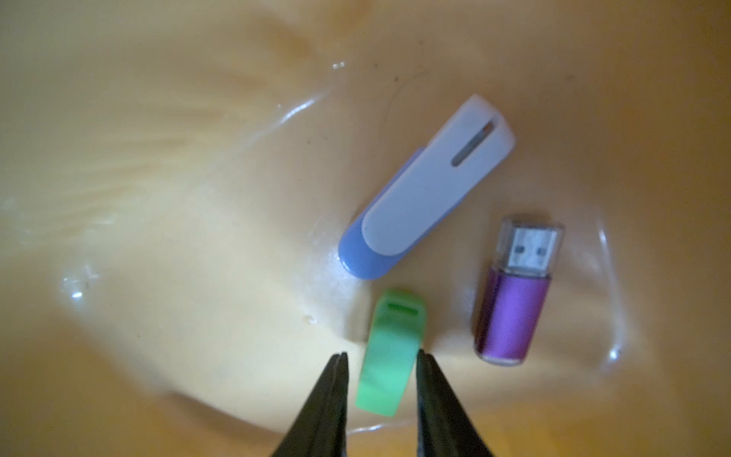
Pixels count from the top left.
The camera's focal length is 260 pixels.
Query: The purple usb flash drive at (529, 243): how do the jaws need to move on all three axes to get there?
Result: 4.0cm to the right, 5.1cm up and 0.2cm forward from the fingertips.
